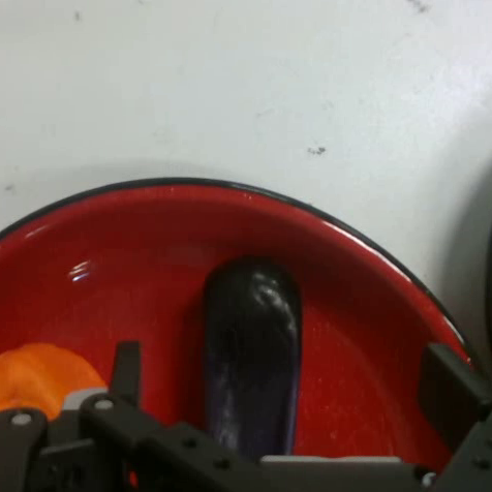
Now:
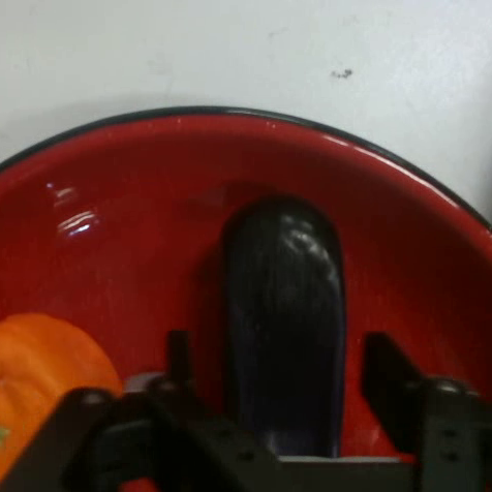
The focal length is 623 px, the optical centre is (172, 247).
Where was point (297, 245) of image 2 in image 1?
[262, 298]
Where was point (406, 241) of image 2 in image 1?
[360, 298]
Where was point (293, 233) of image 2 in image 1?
[260, 288]
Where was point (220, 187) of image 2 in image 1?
[207, 243]
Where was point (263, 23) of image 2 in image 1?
[251, 104]
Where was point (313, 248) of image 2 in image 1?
[277, 302]
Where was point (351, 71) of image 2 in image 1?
[325, 149]
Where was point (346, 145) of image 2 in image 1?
[310, 216]
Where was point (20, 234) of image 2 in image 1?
[36, 275]
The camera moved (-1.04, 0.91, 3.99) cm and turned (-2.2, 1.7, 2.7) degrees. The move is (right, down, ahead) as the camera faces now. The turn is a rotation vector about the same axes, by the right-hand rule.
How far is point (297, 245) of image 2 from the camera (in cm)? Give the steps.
In image 1: (262, 298)
Lens distortion: small
Without the rotation = (262, 298) rotated by (2.2, -1.7, -2.7) degrees = (245, 270)
Disparity in x = 245 - 297 = -52 px
Pixels from centre = 245 - 172 = 73 px
Depth = (focal length × move right - pixels from centre × move ahead) / disparity = (623 × (-1.04) - 73 × 3.99) / (-52) = (-647.92 - 291.27) / (-52) = -939.19 / (-52) = 18.1 cm
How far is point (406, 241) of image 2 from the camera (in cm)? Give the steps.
In image 1: (360, 298)
Lens distortion: small
Without the rotation = (360, 298) rotated by (2.2, -1.7, -2.7) degrees = (341, 265)
Disparity in x = 341 - 406 = -65 px
Pixels from centre = 341 - 172 = 169 px
Depth = (focal length × move right - pixels from centre × move ahead) / disparity = (623 × (-1.04) - 169 × 3.99) / (-65) = (-647.92 - 674.31) / (-65) = -1322.23 / (-65) = 20.3 cm
